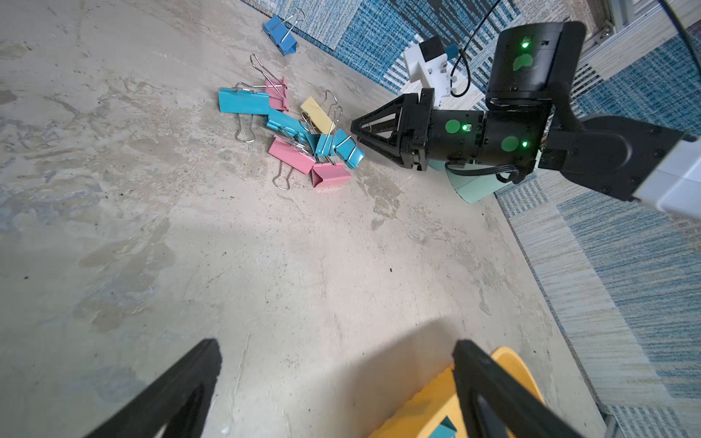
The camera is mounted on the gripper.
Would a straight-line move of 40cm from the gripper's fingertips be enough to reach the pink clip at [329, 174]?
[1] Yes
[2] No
[1]

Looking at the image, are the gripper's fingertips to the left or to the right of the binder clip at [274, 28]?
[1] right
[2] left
[1]

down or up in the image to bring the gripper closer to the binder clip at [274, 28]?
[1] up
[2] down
[1]

